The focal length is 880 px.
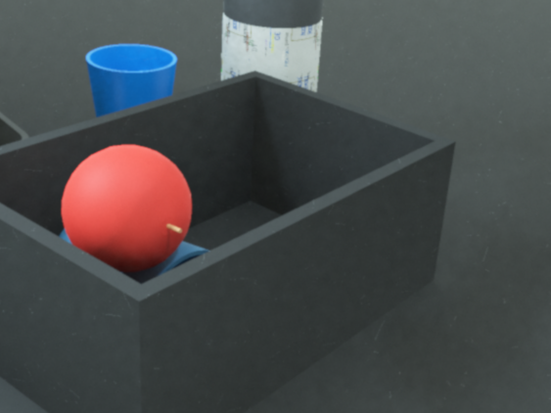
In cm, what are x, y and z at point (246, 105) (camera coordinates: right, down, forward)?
(-2.5, -8.5, 74.6)

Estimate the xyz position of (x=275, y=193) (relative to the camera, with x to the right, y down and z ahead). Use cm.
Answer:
(0.0, -1.2, 77.1)

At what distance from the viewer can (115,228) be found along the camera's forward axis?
50.3 cm

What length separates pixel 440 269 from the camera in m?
0.712

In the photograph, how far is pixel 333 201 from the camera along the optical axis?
54.5cm

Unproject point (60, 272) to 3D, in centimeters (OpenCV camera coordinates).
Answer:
(-11.4, 3.5, 47.9)

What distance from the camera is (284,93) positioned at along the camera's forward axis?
72.7cm

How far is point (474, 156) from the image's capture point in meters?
0.922

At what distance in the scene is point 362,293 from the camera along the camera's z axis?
0.612m

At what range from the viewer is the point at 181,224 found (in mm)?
528

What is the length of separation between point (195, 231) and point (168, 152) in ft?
0.262

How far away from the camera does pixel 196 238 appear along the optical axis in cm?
73.1

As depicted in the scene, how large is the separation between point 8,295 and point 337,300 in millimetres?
206

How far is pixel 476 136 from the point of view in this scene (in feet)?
3.185
